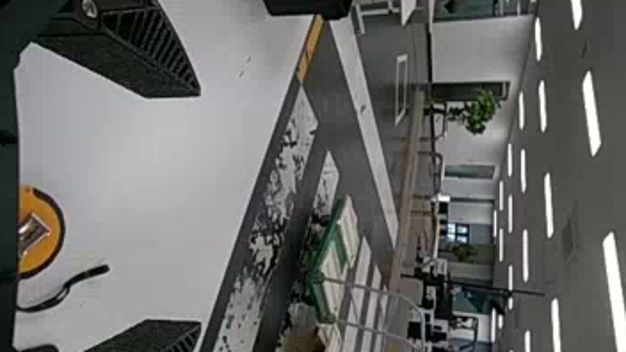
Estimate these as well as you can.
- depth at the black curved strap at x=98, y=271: 38 centimetres
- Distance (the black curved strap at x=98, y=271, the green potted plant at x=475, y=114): 902 centimetres
